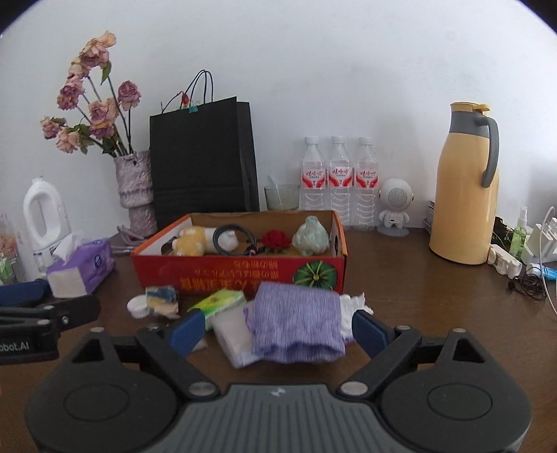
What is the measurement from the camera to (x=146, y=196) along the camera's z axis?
62.1 centimetres

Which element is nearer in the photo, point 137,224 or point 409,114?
point 409,114

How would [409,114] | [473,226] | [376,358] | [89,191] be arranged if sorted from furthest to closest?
[89,191]
[409,114]
[473,226]
[376,358]

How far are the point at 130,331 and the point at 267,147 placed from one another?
1.699ft

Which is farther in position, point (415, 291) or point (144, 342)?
point (415, 291)

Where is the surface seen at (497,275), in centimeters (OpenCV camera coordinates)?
(41.6, 4.6, 36.3)

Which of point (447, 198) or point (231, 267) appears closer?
point (231, 267)

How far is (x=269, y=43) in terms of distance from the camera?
1.642 feet

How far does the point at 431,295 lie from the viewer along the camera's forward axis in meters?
0.34

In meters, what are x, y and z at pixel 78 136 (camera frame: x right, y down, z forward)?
(-0.527, -0.301, 0.476)

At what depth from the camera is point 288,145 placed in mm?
607

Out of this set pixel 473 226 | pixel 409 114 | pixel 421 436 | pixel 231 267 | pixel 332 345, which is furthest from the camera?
pixel 409 114

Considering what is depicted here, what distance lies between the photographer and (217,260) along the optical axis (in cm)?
34.4

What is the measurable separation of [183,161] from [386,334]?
58.7 cm

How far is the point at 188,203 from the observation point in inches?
23.33

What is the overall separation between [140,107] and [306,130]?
508 millimetres

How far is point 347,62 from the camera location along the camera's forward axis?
0.49 m

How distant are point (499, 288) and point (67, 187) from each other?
1.37 metres

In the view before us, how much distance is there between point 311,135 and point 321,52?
0.23 meters

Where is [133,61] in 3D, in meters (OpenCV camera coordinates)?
(-0.457, -0.594, 0.552)

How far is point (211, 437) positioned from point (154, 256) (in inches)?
14.24

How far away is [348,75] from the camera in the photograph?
508mm

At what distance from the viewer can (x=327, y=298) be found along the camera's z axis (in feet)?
0.94
